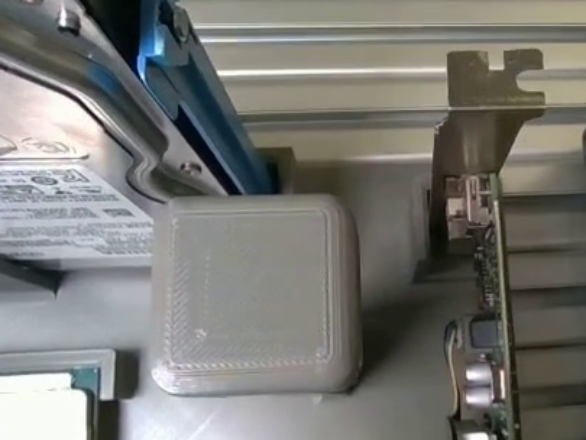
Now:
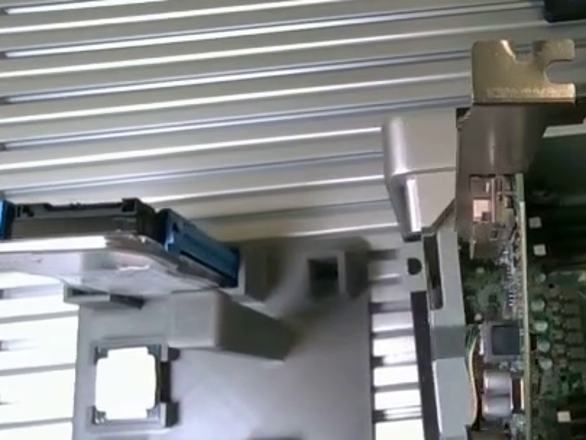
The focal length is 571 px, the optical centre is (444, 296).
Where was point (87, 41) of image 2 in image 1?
out of view
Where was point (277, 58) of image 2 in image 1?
out of view
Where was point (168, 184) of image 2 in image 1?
hidden
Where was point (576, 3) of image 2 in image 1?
out of view
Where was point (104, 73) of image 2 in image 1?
out of view
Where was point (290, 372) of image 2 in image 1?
[366, 420]
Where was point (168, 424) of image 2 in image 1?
out of view
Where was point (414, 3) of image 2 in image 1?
out of view
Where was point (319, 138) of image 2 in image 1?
out of view
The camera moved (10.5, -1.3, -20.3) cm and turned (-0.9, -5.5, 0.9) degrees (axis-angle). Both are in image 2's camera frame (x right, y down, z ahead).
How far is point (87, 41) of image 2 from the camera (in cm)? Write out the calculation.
Match in image 1: out of view, so can't triangulate
Depth ≈ 47.6 cm
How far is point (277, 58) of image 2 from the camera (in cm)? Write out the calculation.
Match in image 1: out of view, so can't triangulate
Depth ≈ 46.8 cm
